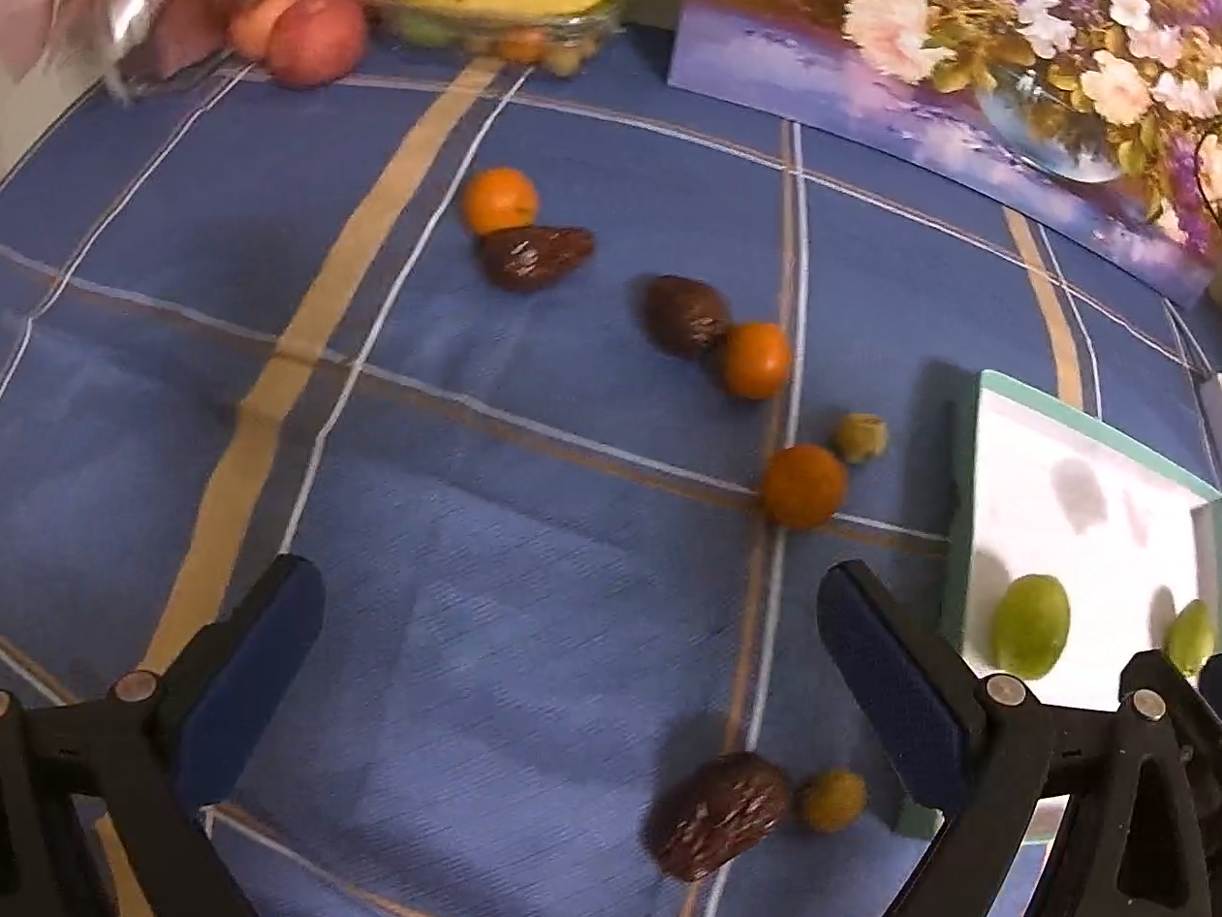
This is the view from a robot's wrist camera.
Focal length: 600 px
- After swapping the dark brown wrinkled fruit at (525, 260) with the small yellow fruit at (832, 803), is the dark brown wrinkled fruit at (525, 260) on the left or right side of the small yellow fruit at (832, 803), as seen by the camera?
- Right
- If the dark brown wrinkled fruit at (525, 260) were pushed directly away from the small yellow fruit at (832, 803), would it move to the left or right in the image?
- Left
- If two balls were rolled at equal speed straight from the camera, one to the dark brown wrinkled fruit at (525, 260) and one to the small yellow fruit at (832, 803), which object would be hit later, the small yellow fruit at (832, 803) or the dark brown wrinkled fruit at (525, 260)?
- The dark brown wrinkled fruit
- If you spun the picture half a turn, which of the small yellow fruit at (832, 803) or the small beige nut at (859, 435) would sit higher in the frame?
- The small yellow fruit
